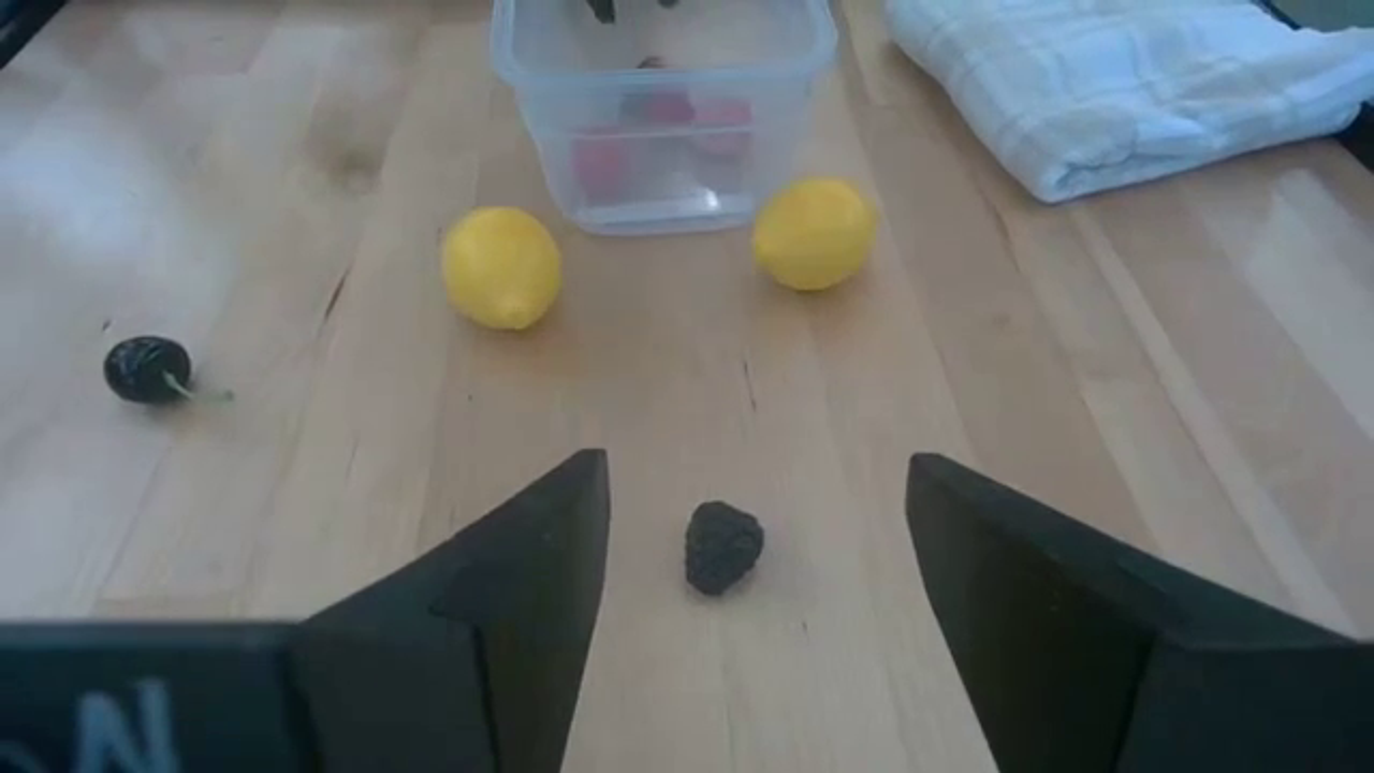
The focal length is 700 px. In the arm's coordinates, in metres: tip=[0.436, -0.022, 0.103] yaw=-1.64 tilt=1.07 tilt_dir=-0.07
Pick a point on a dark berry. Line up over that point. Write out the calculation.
Dark berry: at (724, 546)
Where the gripper would land: (726, 714)
Offset right in the picture ≈ 0.000 m
Offset up in the picture ≈ 0.043 m
Picture right, in the arm's axes = (cos(yaw), sin(yaw)) = (cos(-1.64), sin(-1.64)) = (-0.069, -0.998)
Picture up, in the arm's axes = (-sin(yaw), cos(yaw)) = (0.998, -0.069)
Move = offset right × picture right + offset up × picture up = 0.000 × (-0.069, -0.998) + 0.043 × (0.998, -0.069) = (0.043, -0.003) m
New position = tip + move = (0.436, -0.022) + (0.043, -0.003) = (0.479, -0.025) m
Distance to move = √(0.043² + (-0.003)²) = 0.043 m
Lined up before moving (within 0.02 m)? 0.043 ≥ 0.02, so no
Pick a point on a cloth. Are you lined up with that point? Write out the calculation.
Cloth: at (1117, 84)
Where the gripper would land: (726, 714)
Offset right in the picture ≈ 0.183 m
Offset up in the picture ≈ 0.251 m
Picture right, in the arm's axes = (cos(yaw), sin(yaw)) = (cos(-1.64), sin(-1.64)) = (-0.069, -0.998)
Picture up, in the arm's axes = (-sin(yaw), cos(yaw)) = (0.998, -0.069)
Move = offset right × picture right + offset up × picture up = 0.183 × (-0.069, -0.998) + 0.251 × (0.998, -0.069) = (0.238, -0.200) m
New position = tip + move = (0.436, -0.022) + (0.238, -0.200) = (0.674, -0.222) m
Distance to move = √(0.238² + (-0.200)²) = 0.311 m
Lined up (within 0.02 m)? 0.311 ≥ 0.02, so no
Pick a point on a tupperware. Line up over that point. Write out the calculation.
Tupperware: at (662, 97)
Where the gripper would land: (726, 714)
Offset right in the picture ≈ -0.019 m
Offset up in the picture ≈ 0.175 m
Picture right, in the arm's axes = (cos(yaw), sin(yaw)) = (cos(-1.64), sin(-1.64)) = (-0.069, -0.998)
Picture up, in the arm's axes = (-sin(yaw), cos(yaw)) = (0.998, -0.069)
Move = offset right × picture right + offset up × picture up = -0.019 × (-0.069, -0.998) + 0.175 × (0.998, -0.069) = (0.176, 0.007) m
New position = tip + move = (0.436, -0.022) + (0.176, 0.007) = (0.612, -0.015) m
Distance to move = √(0.176² + 0.007²) = 0.176 m
Lined up before moving (within 0.02 m)? 0.176 ≥ 0.02, so no
